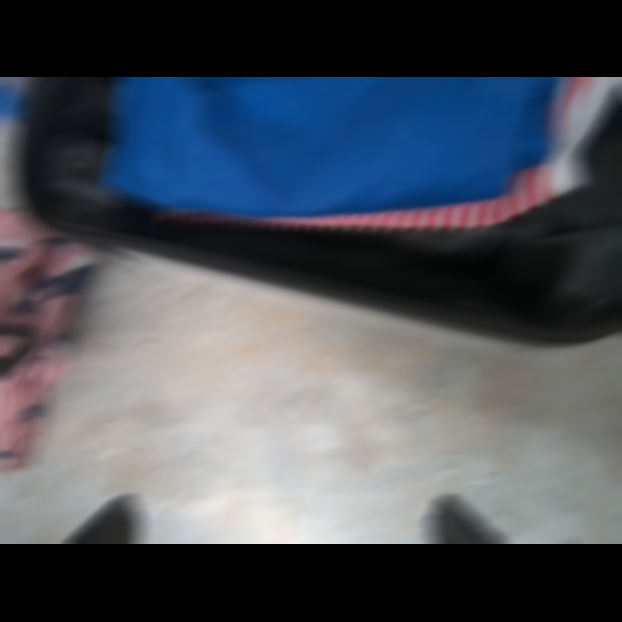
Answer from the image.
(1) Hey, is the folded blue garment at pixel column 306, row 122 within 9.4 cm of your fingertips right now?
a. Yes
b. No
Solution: b.
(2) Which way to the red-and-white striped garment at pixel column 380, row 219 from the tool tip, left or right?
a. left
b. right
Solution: b.
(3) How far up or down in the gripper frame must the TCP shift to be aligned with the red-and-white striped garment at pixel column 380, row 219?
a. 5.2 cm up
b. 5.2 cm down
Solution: a.
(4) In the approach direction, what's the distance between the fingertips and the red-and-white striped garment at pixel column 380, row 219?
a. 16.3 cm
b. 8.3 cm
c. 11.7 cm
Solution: a.
